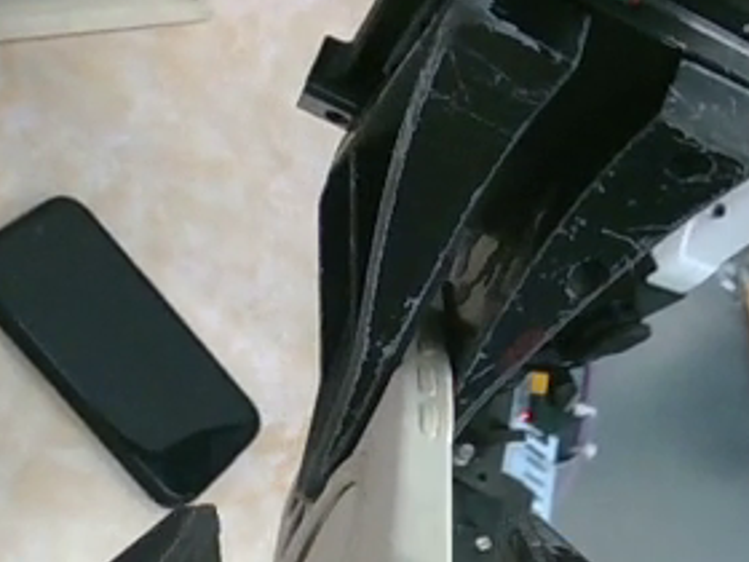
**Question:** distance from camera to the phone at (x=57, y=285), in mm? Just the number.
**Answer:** 482

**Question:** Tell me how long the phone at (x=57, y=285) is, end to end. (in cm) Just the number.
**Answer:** 15.2

